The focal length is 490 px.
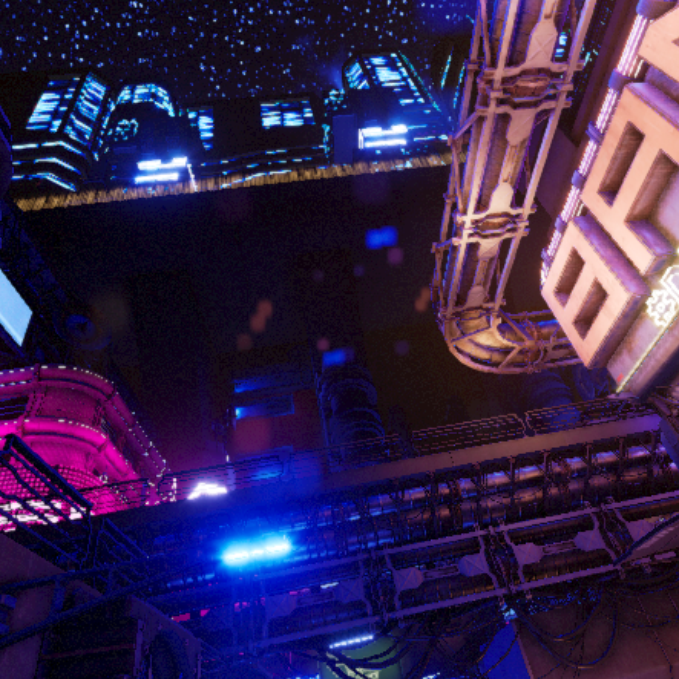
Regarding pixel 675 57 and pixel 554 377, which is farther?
pixel 554 377

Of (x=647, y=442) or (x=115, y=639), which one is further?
(x=647, y=442)

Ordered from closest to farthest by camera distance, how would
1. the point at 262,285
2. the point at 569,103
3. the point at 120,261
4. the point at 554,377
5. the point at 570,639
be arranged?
the point at 569,103 → the point at 570,639 → the point at 554,377 → the point at 120,261 → the point at 262,285

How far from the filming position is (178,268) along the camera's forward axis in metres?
73.5

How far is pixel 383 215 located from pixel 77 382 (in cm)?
4920

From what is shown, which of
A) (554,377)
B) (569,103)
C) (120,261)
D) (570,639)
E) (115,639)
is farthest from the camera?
(120,261)

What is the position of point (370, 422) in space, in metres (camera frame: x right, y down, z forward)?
(3.73, 9.63, 59.01)

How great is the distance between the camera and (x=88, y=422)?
130 ft

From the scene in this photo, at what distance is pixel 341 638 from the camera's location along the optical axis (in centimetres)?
1978

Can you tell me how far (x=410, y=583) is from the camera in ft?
64.8

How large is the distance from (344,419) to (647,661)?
136ft

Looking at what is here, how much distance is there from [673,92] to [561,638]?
61.6ft

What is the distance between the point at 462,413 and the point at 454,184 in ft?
195

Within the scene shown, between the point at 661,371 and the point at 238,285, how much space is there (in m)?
70.1

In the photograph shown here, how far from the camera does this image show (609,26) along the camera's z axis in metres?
16.4

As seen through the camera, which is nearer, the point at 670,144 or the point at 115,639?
the point at 115,639

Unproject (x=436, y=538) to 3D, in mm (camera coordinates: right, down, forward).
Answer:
(4118, 8342, 21254)

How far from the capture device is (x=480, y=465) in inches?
818

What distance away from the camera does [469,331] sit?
76.2ft

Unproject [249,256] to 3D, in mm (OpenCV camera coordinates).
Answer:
(-13570, -12724, 73871)

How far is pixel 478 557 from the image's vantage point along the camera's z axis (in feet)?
66.3

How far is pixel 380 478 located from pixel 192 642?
38.2ft

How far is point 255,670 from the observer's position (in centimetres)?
1181
